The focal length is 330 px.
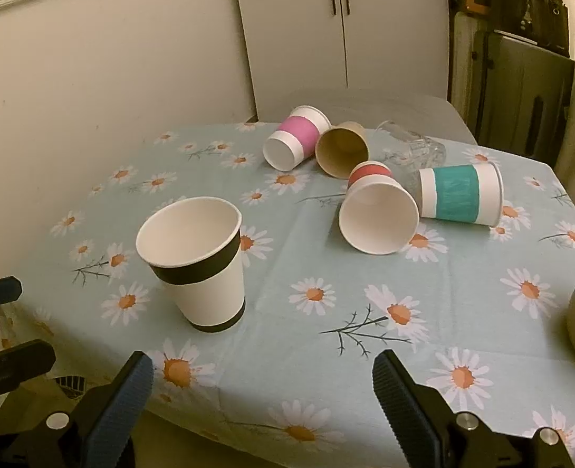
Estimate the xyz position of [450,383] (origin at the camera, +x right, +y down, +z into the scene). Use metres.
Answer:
(0.122, 0.103, 0.196)

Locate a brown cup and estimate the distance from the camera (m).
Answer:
(342, 148), 0.415 m

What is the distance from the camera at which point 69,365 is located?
0.314 m

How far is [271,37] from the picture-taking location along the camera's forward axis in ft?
4.634

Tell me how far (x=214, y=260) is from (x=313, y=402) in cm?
11.7

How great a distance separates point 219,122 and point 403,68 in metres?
0.910

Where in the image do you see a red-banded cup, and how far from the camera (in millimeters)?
(376, 212), 286 millimeters

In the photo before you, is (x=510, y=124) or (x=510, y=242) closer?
(x=510, y=242)

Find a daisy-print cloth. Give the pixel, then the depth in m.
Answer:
(449, 291), 0.264 m

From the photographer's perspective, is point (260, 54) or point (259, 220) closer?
point (259, 220)

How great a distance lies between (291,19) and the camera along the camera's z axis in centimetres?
132.5

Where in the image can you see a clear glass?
(412, 140)

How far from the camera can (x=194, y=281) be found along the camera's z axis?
0.668 feet

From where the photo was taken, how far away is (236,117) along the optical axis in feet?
5.146

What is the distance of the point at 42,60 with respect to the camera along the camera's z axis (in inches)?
21.48

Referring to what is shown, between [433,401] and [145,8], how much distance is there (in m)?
1.232

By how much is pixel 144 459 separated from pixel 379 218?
627mm

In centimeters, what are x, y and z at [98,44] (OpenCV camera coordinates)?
(-52.0, -57.1, 70.4)

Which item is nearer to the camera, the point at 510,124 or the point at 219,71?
the point at 510,124

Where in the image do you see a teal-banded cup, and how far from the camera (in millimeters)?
(460, 196), 301 millimeters

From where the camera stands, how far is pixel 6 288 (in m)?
0.166

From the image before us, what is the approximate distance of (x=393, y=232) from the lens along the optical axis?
0.294 m

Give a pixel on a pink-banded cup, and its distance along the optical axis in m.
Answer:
(296, 138), 0.425 m
